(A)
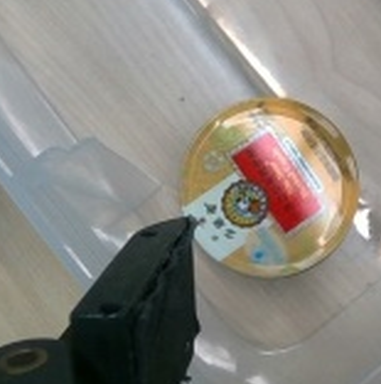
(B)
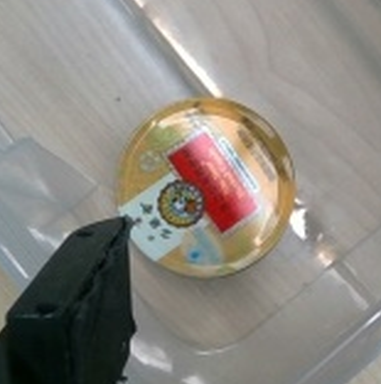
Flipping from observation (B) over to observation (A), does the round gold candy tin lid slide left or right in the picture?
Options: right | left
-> right
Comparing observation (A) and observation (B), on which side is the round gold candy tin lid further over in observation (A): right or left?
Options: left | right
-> right
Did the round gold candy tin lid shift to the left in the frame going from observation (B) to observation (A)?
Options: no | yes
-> no
